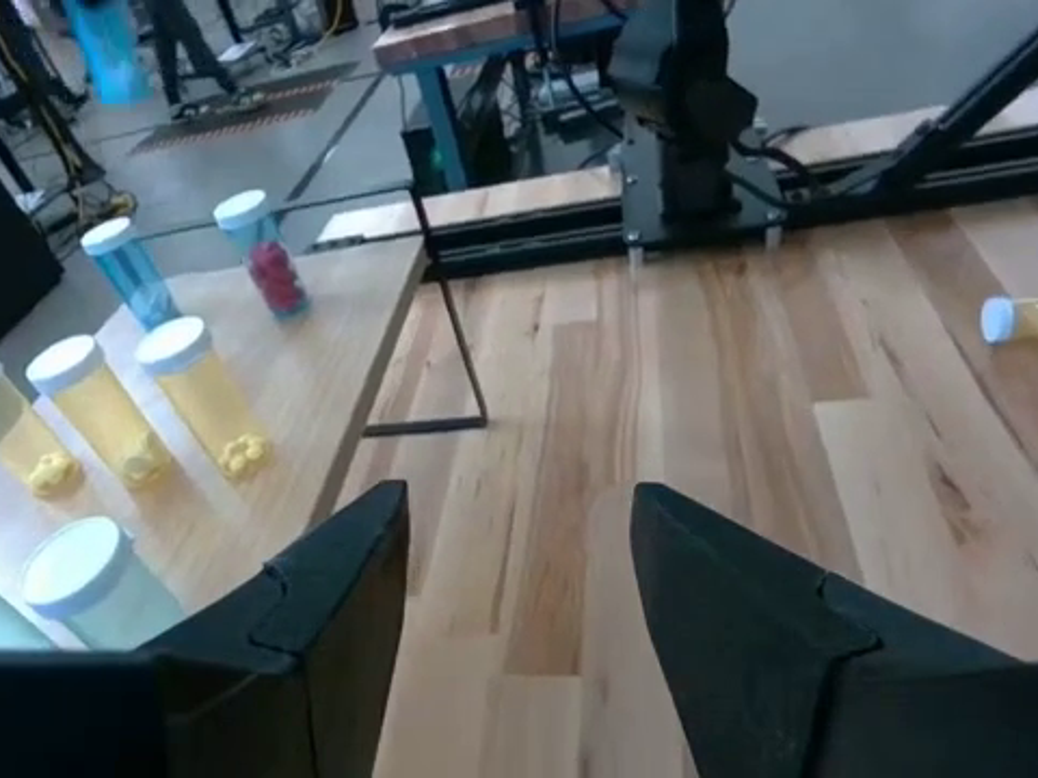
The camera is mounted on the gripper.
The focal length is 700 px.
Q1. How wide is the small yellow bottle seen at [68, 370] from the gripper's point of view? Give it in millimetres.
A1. Something like 23 millimetres.

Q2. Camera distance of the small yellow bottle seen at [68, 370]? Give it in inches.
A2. Approximately 9.9 inches.

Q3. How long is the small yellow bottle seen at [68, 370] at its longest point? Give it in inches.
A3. That's around 2.5 inches.

